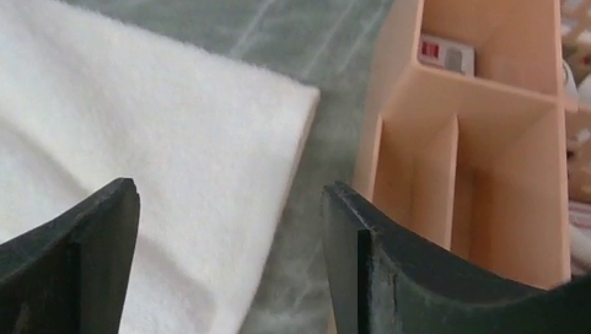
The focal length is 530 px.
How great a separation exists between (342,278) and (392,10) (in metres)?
0.213

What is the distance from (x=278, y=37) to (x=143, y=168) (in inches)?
4.57

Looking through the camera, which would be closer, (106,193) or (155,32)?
(106,193)

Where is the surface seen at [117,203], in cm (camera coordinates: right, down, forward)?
(-4.3, 0.9, 12.5)

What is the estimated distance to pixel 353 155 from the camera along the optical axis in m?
0.300

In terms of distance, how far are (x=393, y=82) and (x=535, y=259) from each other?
0.094m

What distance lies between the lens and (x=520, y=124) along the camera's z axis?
242 mm

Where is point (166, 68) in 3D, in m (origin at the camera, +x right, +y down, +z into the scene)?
(-0.075, -0.057, 0.299)

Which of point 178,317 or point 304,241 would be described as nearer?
point 178,317

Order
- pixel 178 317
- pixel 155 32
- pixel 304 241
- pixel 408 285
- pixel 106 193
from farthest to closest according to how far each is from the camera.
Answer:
pixel 155 32 → pixel 304 241 → pixel 178 317 → pixel 106 193 → pixel 408 285

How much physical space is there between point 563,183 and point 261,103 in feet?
0.504

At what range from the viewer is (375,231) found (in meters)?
0.102

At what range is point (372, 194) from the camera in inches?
9.69

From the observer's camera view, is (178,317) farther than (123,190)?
Yes

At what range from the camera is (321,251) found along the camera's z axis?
276mm

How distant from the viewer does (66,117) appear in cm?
28.0

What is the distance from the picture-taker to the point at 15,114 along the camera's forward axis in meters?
0.275

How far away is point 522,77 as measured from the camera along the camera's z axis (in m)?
0.263

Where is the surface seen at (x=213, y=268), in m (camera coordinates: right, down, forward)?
(-0.041, 0.049, 0.262)

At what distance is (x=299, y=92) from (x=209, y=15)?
78 mm

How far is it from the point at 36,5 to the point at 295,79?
162 millimetres

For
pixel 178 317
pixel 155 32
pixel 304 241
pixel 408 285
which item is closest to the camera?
pixel 408 285

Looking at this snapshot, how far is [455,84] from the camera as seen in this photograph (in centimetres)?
22.6
